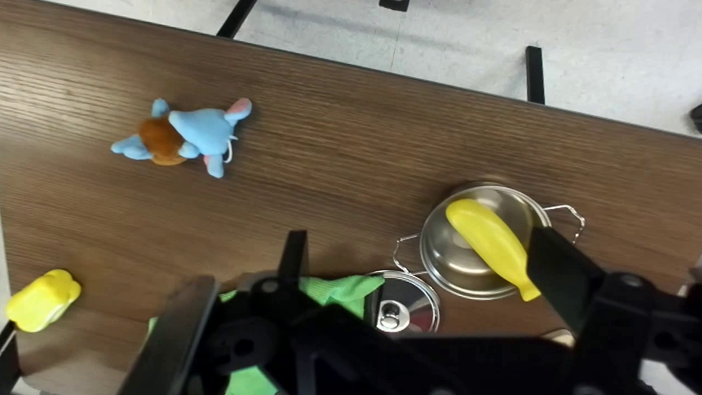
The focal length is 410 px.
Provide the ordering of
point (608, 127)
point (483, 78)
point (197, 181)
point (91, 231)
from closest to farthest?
point (608, 127), point (197, 181), point (91, 231), point (483, 78)

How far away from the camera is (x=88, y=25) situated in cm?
34.6

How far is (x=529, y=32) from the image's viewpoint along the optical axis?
0.958 meters

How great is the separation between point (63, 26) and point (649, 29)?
1108 millimetres

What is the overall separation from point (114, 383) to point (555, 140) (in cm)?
55.5

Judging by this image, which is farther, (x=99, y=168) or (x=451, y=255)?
(x=99, y=168)

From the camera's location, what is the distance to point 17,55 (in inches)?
14.42

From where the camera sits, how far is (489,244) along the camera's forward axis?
1.055ft

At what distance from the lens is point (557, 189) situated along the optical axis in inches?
13.19

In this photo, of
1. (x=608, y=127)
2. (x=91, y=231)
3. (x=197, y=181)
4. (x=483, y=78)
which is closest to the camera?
(x=608, y=127)

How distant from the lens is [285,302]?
105 mm

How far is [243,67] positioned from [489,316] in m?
0.318

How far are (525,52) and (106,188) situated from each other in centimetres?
93.2

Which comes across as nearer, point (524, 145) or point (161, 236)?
point (524, 145)

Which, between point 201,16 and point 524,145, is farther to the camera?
point 201,16

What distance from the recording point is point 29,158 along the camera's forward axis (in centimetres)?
40.6

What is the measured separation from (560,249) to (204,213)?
337 mm

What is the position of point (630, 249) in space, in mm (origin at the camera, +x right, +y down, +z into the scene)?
(236, 44, 342)

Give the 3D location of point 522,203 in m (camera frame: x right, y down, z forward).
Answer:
(0.143, 0.005, 0.337)

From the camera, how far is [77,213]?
1.383ft

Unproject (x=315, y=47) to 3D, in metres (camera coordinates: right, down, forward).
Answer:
(-0.090, -0.387, 1.049)

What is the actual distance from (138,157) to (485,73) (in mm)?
889

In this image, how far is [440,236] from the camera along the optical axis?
356 millimetres
